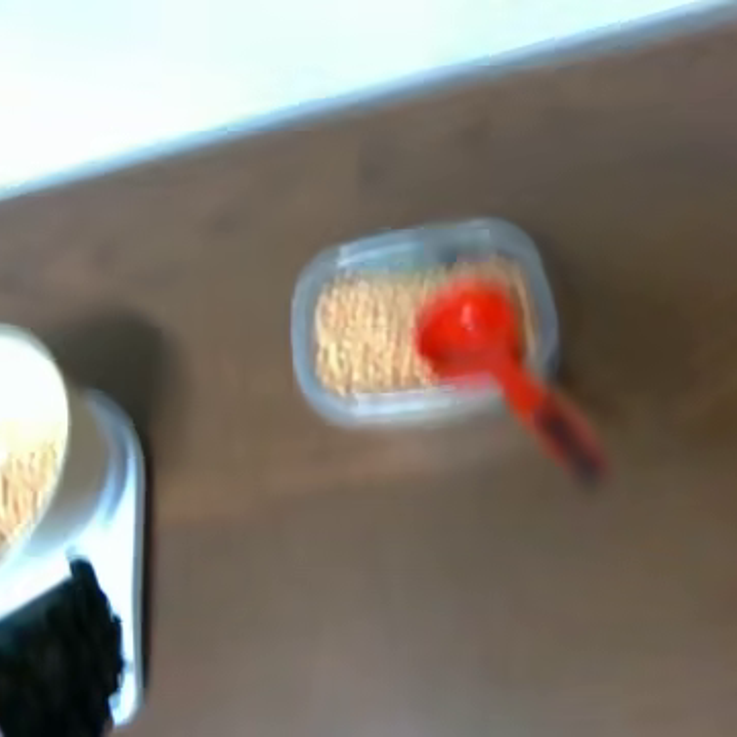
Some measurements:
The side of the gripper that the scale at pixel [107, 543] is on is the left.
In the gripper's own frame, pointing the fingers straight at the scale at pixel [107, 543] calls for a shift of 205 millimetres left and 214 millimetres down.
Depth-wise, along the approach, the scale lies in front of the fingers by 271 millimetres.
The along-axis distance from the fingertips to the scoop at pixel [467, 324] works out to 322 millimetres.
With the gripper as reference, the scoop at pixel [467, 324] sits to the right.
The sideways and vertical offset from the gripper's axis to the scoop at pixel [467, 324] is 29 millimetres right and 80 millimetres down.
